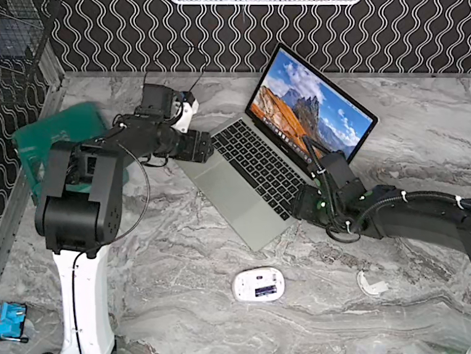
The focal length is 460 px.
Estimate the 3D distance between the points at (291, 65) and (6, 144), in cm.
66.3
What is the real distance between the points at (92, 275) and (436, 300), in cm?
63.2
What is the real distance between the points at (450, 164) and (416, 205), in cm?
47.5
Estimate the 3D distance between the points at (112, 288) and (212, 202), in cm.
25.8
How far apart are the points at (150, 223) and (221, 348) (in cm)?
28.9
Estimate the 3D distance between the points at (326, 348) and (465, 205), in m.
0.416
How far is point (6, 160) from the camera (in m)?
1.039
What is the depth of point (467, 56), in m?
1.226
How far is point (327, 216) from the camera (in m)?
0.810
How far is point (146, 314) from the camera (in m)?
0.852
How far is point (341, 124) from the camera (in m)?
0.963
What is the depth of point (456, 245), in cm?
54.6
